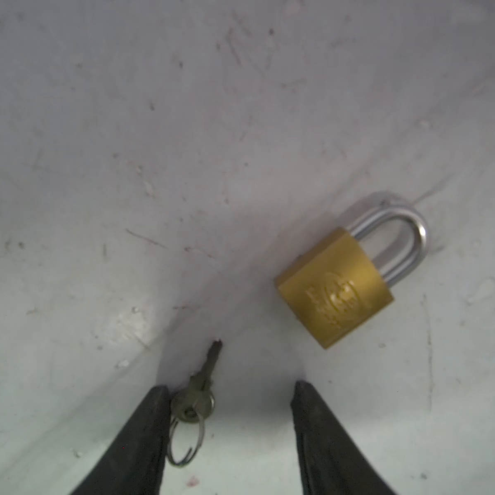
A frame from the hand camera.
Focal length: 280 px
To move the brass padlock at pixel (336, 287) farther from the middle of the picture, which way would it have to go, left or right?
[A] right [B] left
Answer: [A] right
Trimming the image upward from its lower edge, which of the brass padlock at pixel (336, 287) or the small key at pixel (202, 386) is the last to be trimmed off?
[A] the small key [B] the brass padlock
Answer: [B] the brass padlock
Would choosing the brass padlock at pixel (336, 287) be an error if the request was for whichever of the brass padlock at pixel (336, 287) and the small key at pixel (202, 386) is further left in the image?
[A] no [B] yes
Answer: [B] yes
